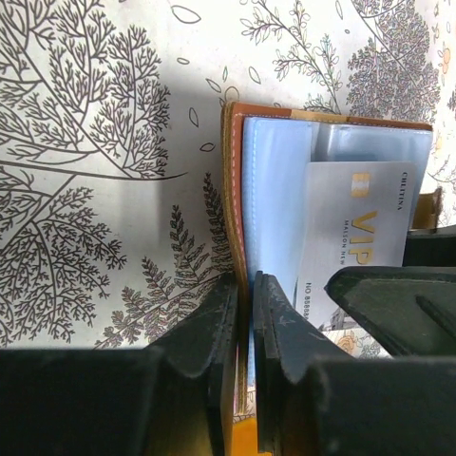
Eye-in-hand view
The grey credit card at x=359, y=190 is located 2.7 inches from the end effector's fingertips.
